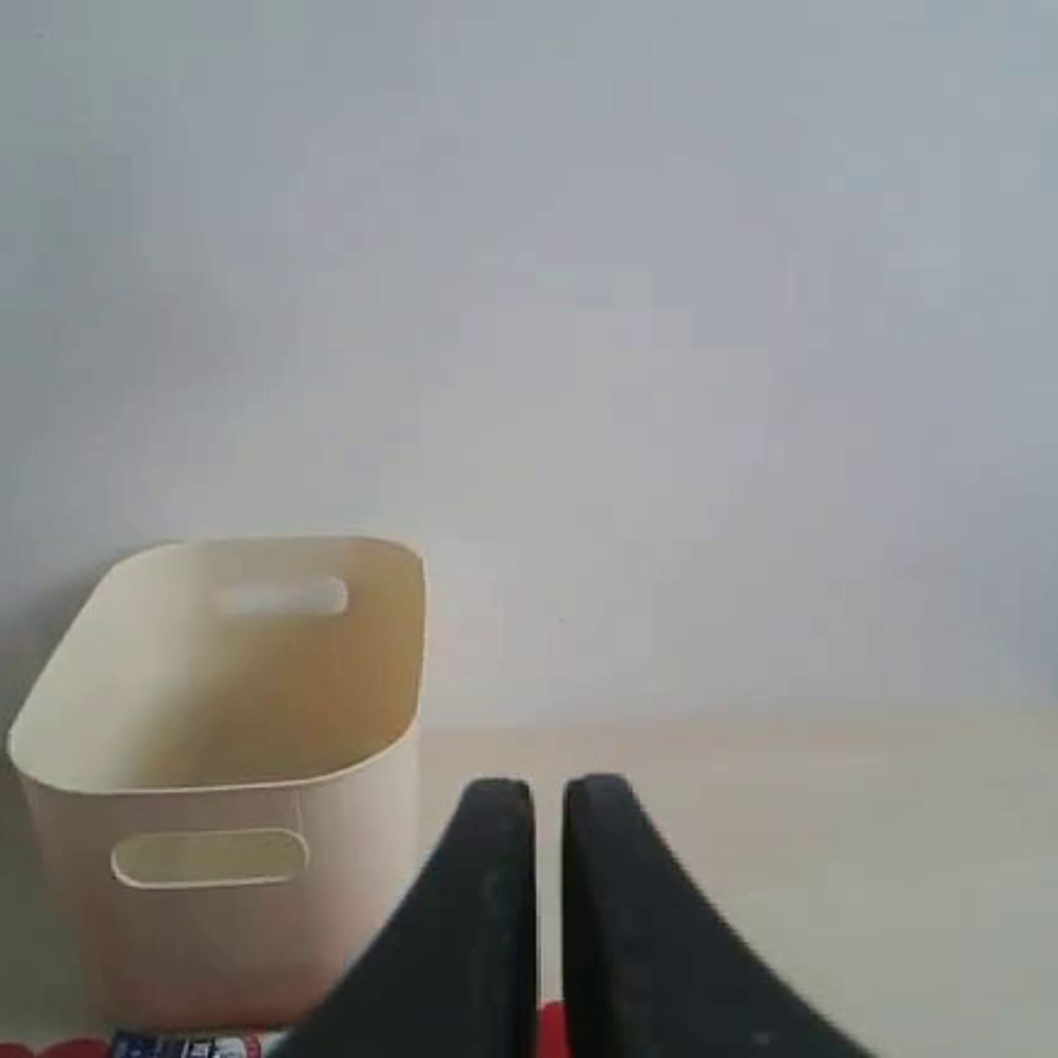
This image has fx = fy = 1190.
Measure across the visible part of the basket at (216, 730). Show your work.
Actual size ≈ 16.1 cm
Edges: (22, 783), (416, 783)
Apparent size = 416 - 22 = 394 px
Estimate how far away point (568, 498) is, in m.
0.702
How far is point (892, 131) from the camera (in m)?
0.626
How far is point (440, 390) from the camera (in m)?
0.670
